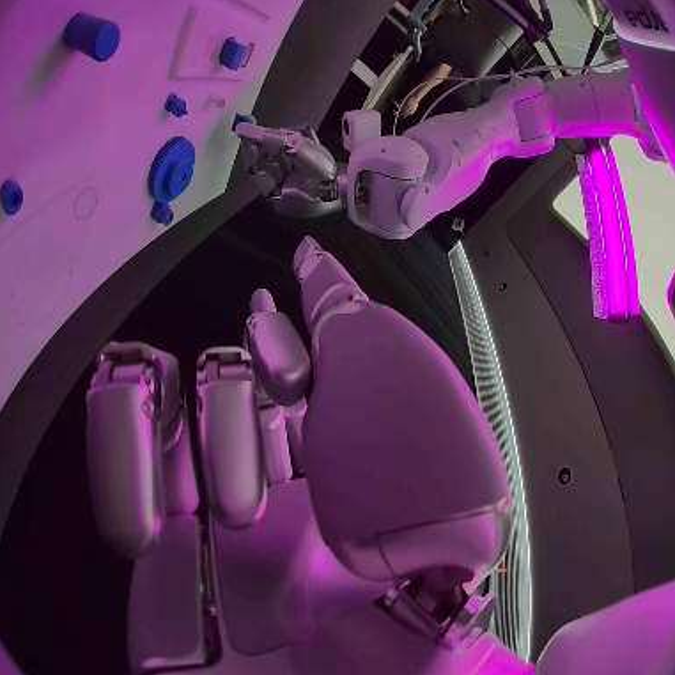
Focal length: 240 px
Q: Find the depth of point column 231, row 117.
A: 0.24 metres
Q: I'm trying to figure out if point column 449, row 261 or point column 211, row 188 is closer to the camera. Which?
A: point column 211, row 188
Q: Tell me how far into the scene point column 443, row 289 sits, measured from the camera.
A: 2.23 metres
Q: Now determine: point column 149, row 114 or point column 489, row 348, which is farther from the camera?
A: point column 489, row 348
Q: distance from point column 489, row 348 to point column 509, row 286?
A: 0.54 metres
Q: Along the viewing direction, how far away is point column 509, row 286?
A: 1.86 metres
